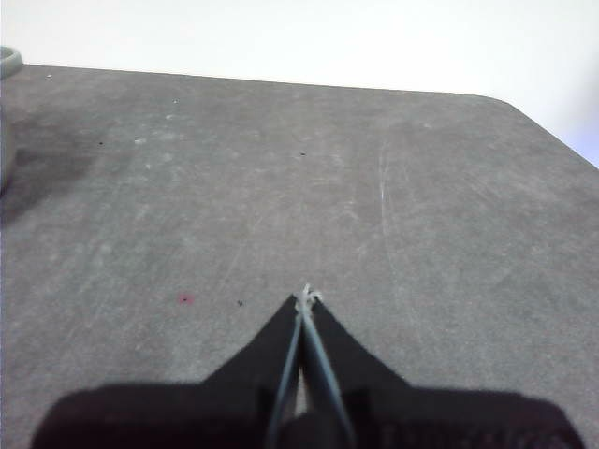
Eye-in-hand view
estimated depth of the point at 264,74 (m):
0.701
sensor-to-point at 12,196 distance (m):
0.367
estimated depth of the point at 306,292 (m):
0.283
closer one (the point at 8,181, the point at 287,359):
point at 287,359
